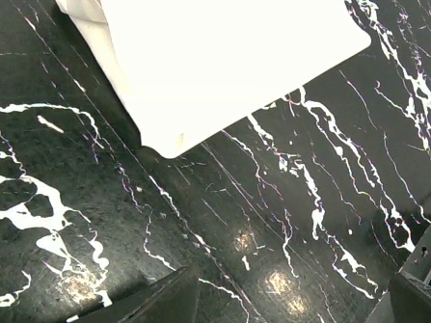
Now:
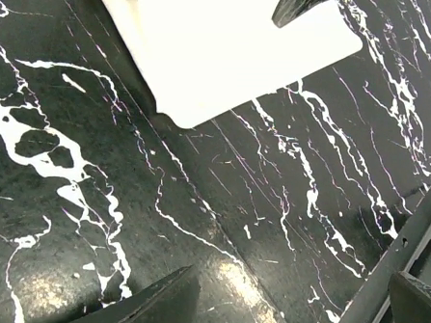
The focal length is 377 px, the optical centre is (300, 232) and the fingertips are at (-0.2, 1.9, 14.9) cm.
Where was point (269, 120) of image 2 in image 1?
[268, 138]
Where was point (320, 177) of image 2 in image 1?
[327, 194]
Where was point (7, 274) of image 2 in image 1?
out of view
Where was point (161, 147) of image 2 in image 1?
[148, 182]
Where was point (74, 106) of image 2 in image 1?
[52, 149]
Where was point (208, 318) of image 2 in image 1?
out of view
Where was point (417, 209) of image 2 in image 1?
out of view
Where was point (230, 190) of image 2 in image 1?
[226, 220]
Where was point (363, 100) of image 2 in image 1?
[374, 103]
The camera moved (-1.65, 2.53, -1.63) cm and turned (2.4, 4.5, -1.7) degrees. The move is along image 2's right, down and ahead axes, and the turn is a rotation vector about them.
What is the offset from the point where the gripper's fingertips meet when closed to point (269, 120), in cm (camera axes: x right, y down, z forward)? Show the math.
Match in image 1: (268, 138)
Lens distortion: small
Corrected for the turn = (268, 138) rotated by (-2.4, -4.5, 1.7) degrees = (241, 152)
Shift in y = 152 - 120 = 32 px
Pixels from centre = 152 - 232 = -80 px
Depth = (focal length * move down - pixels from centre * move ahead) / shift = (377 * 2.53 - (-80) * (-1.63)) / 32 = (953.81 - 130.4) / 32 = 823.41 / 32 = 25.7 cm
Right of the camera = (x - centre x) * depth / focal length = (269 - 300) * 25.7 / 377 = -2.1 cm
Down from the camera = (y - centre y) * depth / focal length = (120 - 232) * 25.7 / 377 = -7.6 cm
Offset = (right, down, depth) - fingertips = (-2.1, -7.6, 25.7) - (-0.2, 1.9, 14.9) = (-1.9, -9.5, 10.8) cm
If I closed now, would that point be between the fingertips? no
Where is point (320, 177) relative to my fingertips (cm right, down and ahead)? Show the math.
Match in image 1: (327, 194)
Lens distortion: small
Corrected for the turn = (327, 194) rotated by (-2.4, -4.5, 1.7) degrees = (298, 210)
Shift in y = 210 - 177 = 33 px
Pixels from centre = 210 - 232 = -22 px
Depth = (focal length * move down - pixels from centre * move ahead) / shift = (377 * 2.53 - (-22) * (-1.63)) / 33 = (953.81 - 35.86) / 33 = 917.95 / 33 = 27.8 cm
Right of the camera = (x - centre x) * depth / focal length = (320 - 300) * 27.8 / 377 = 1.5 cm
Down from the camera = (y - centre y) * depth / focal length = (177 - 232) * 27.8 / 377 = -4.1 cm
Offset = (right, down, depth) - fingertips = (1.5, -4.1, 27.8) - (-0.2, 1.9, 14.9) = (1.7, -6.0, 12.9) cm
If I closed now, would that point be between the fingertips? no
